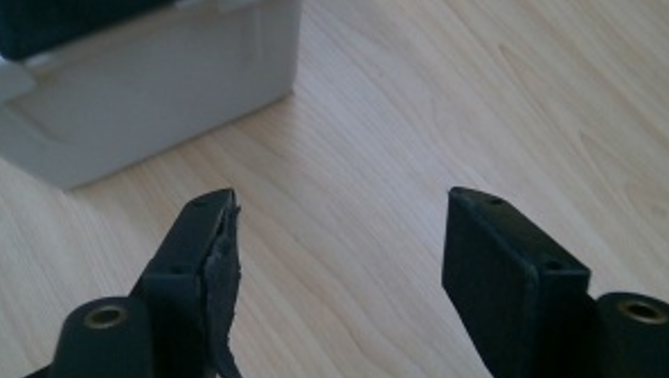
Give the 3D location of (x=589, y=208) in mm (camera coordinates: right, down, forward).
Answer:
(147, 11, 293)

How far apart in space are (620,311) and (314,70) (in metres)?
0.261

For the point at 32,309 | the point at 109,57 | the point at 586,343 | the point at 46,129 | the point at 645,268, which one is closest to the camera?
the point at 586,343

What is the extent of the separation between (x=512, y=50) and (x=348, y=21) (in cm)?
10.8

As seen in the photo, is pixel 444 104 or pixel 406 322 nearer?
pixel 406 322

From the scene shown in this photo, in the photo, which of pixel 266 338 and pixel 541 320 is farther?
pixel 266 338

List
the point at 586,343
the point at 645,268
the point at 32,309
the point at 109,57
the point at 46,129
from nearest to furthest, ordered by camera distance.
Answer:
the point at 586,343 → the point at 109,57 → the point at 46,129 → the point at 32,309 → the point at 645,268

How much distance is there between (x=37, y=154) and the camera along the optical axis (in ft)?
0.703

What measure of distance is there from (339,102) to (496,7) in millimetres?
129

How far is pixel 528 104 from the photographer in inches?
12.26

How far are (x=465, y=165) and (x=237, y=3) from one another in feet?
0.560

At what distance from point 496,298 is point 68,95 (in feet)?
0.583

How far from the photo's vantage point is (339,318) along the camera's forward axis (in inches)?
10.32

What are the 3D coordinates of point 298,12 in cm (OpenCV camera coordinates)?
(-1.6, -8.0, 22.0)

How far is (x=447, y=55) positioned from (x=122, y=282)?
239 mm

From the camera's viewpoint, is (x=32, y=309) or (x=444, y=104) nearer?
(x=32, y=309)

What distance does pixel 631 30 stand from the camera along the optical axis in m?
0.335

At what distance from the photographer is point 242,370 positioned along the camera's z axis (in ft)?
0.820

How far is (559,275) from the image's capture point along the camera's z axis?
7.1cm

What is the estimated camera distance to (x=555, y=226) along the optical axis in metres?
0.288

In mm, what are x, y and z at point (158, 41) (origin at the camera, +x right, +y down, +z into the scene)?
(-68, -57, 185)

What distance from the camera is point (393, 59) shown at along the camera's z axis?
1.034ft

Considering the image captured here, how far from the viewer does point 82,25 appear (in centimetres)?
14.9
